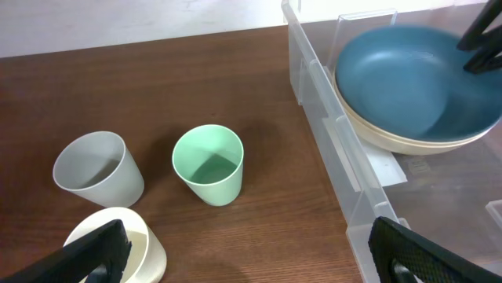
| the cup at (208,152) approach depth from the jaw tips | 216 millimeters |
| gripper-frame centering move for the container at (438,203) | Right by 228 millimeters, then down by 130 millimeters |
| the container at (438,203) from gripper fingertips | 314 millimeters |
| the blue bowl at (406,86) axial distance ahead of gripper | 314 millimeters |
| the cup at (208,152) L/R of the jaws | Left |
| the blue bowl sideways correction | Right by 237 millimeters |
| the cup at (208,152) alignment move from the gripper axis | Left by 55 millimeters, then down by 84 millimeters |
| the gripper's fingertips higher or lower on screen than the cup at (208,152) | Lower |
